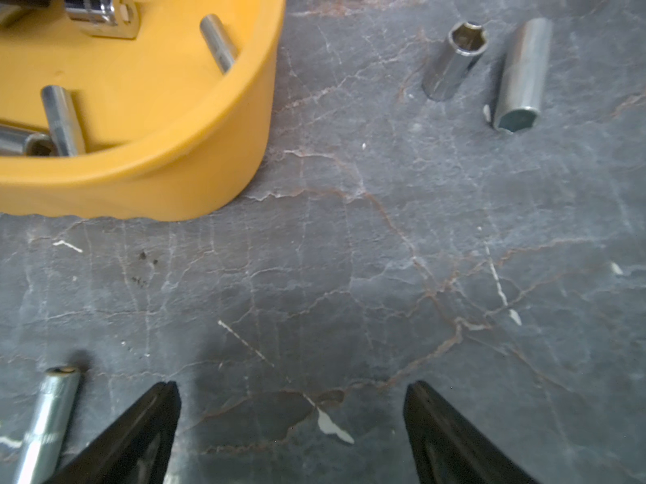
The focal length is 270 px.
<question>I need to point straight at the deep yellow-orange plastic storage box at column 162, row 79. How much left/right, how much up/down, in cm? Return JSON. Positive means right and down.</question>
<answer>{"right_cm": -6.6, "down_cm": -9.5}</answer>
<question>Depth to the deep yellow-orange plastic storage box, please. Give it in cm. Return JSON.</question>
<answer>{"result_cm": 13.8}</answer>
